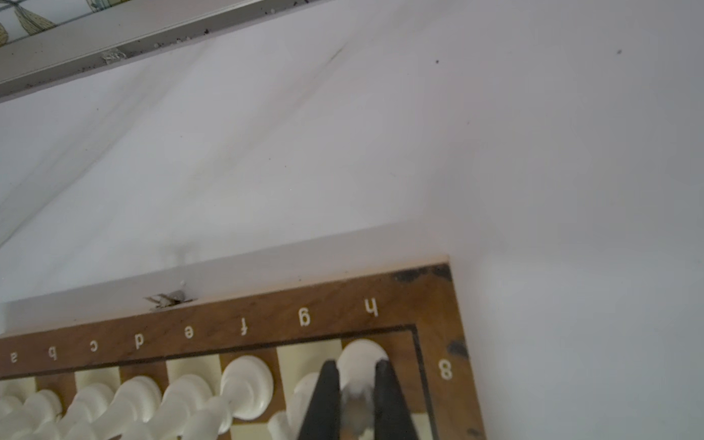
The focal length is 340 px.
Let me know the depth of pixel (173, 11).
17.1 cm
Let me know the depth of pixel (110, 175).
16.6 cm
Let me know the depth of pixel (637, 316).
11.2 cm
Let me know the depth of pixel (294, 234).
14.2 cm
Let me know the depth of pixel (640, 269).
11.1 cm
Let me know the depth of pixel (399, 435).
7.1 cm
